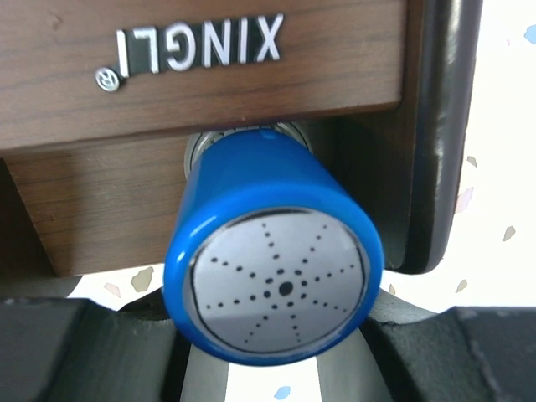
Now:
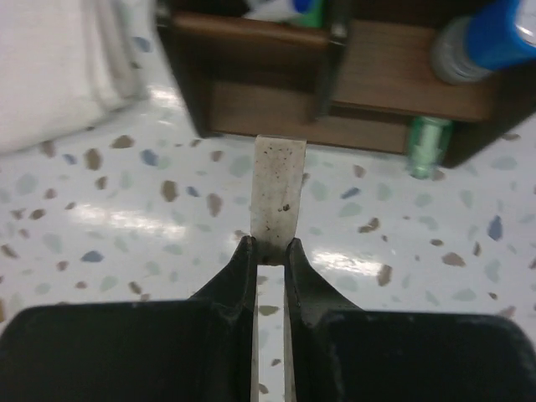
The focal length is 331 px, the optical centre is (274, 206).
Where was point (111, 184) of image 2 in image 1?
out of view
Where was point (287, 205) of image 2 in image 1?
moved
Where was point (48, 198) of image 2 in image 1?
out of view
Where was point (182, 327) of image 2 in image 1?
on the gripper
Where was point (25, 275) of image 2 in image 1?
out of view
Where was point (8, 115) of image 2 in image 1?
out of view
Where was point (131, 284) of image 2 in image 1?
out of view
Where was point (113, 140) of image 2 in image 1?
out of view
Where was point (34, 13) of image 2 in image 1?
out of view
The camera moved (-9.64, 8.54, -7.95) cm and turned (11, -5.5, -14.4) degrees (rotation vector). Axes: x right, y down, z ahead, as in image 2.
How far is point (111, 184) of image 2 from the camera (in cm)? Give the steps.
Match in image 1: out of view, so can't triangulate
Depth by eye ≈ 28.7 cm
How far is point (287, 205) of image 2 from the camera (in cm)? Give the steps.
Match in image 1: it moved, so can't triangulate
Depth by eye ≈ 13.1 cm
